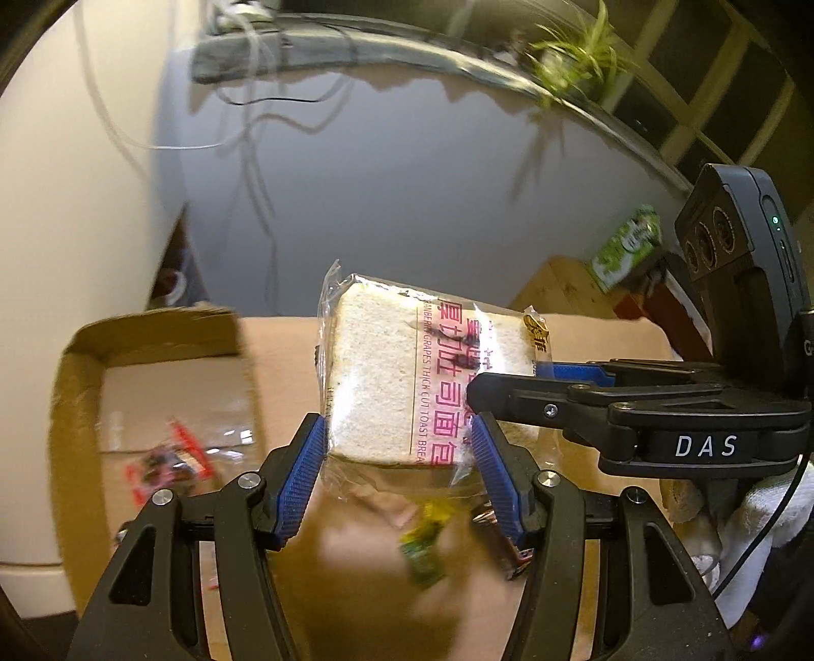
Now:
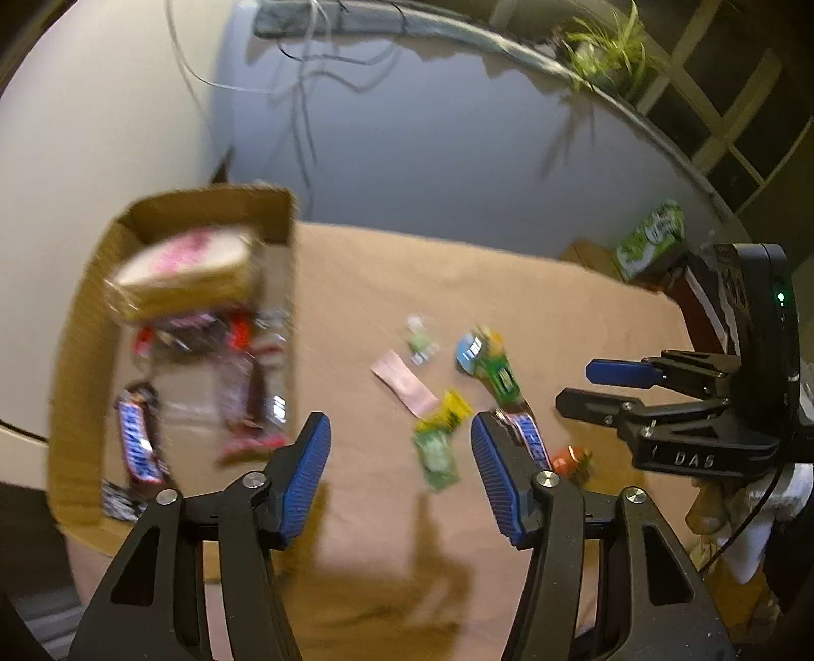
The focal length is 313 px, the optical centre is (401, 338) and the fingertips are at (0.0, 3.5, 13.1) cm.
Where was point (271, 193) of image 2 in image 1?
[212, 315]
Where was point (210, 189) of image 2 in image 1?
[152, 311]
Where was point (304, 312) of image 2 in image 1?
[271, 429]
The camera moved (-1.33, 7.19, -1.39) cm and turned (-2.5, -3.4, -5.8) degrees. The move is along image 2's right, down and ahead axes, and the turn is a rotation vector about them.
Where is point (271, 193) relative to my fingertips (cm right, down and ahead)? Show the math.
Match in image 1: (212, 315)
Lens distortion: too large to triangulate
Depth ≈ 20.1 cm
Right of the camera ≈ -9.7 cm
Down from the camera ≈ -10.8 cm
Offset = (right, down, depth) − fingertips = (-9.7, -10.8, 20.1) − (0.0, 3.5, 13.1) = (-9.7, -14.3, 7.0) cm
Would the fingertips close on that exact spot? no
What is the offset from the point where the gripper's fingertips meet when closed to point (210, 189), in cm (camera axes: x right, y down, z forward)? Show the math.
Match in image 1: (152, 311)
Lens distortion: too large to triangulate
Depth ≈ 18.8 cm
Right of the camera ≈ -14.7 cm
Down from the camera ≈ -11.4 cm
Offset = (right, down, depth) − fingertips = (-14.7, -11.4, 18.8) − (0.0, 3.5, 13.1) = (-14.7, -14.9, 5.7) cm
Would the fingertips close on that exact spot? no
